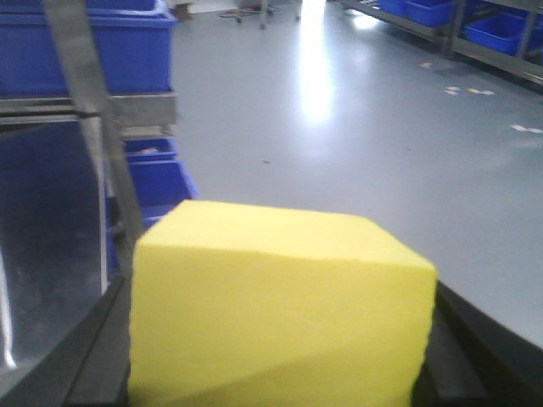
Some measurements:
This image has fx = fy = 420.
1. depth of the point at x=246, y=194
178 centimeters
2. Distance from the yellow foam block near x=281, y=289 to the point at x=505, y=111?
252 centimeters
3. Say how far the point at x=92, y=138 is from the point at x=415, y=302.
80 centimeters
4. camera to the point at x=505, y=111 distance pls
223 centimeters
